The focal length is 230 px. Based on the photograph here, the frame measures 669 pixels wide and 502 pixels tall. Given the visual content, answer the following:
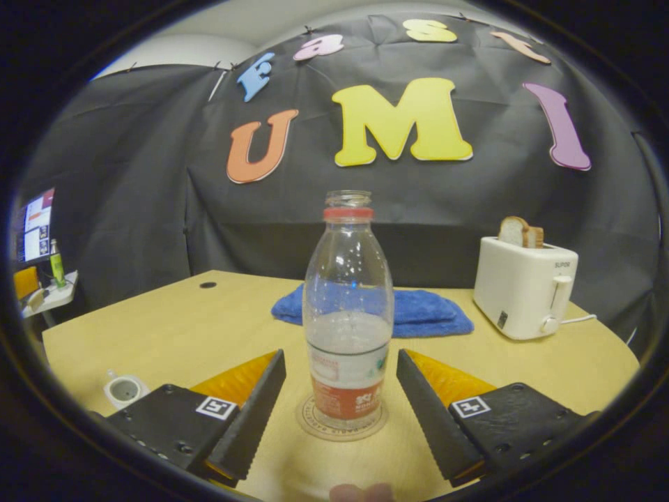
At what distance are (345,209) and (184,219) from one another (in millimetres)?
1151

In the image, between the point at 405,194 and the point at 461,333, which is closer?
the point at 461,333

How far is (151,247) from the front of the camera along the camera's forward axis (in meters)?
0.795

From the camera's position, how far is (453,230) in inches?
18.38

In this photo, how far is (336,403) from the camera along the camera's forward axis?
134 mm

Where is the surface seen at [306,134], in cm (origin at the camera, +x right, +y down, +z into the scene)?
(-8.8, -40.7, 60.2)

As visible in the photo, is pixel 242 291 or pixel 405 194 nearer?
pixel 405 194

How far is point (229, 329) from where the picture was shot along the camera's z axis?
0.362 metres

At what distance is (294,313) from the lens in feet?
1.299

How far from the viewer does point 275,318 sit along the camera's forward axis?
0.413 m

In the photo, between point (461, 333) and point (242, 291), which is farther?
point (242, 291)

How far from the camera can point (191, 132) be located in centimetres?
86.7

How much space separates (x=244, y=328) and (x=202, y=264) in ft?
2.595

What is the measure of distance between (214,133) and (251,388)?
3.846ft

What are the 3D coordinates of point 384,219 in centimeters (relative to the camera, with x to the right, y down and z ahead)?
(12.0, -8.6, 52.7)

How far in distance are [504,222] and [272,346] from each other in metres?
0.515

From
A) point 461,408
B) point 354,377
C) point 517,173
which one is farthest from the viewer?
point 517,173

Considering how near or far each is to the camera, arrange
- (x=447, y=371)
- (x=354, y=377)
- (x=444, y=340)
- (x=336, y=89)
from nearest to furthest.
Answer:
(x=447, y=371), (x=354, y=377), (x=444, y=340), (x=336, y=89)

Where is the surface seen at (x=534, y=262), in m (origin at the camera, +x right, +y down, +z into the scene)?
(0.287, 0.017, 0.224)

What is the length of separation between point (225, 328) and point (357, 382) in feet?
1.082

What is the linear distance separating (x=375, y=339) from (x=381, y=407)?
0.138 meters

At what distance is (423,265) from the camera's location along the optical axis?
1.730ft

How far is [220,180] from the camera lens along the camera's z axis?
0.794 m
